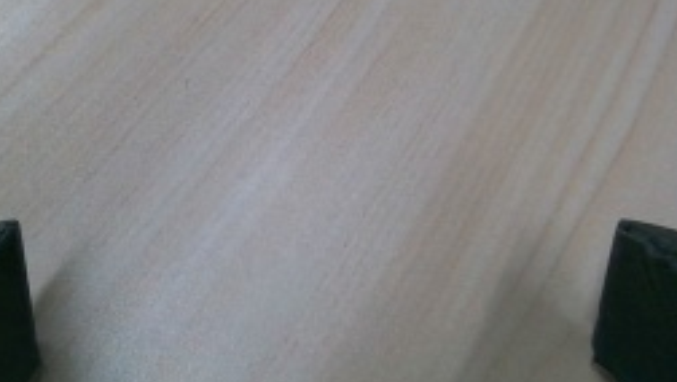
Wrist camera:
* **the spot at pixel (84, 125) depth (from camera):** 112mm
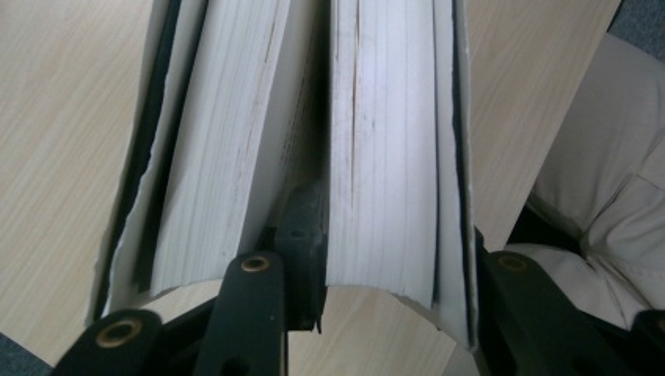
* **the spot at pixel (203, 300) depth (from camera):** 264mm
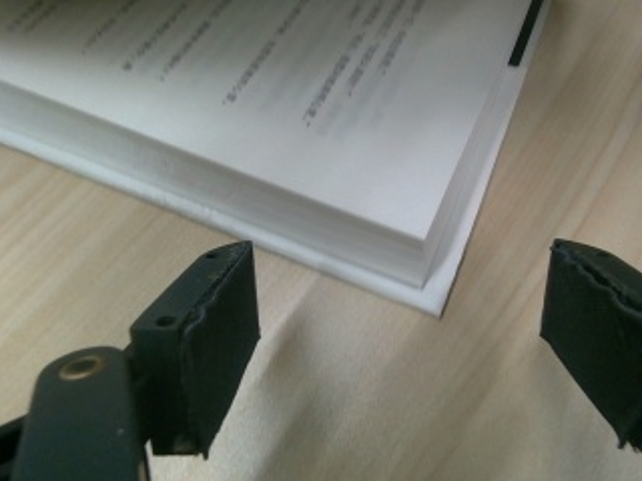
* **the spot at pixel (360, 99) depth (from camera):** 157mm
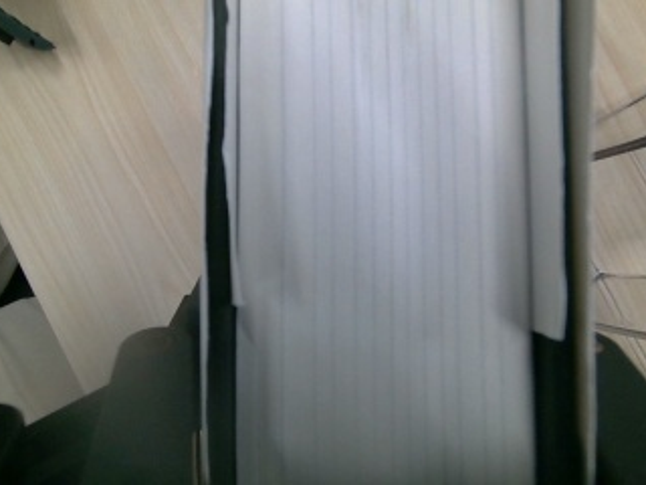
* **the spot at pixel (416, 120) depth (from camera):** 70mm
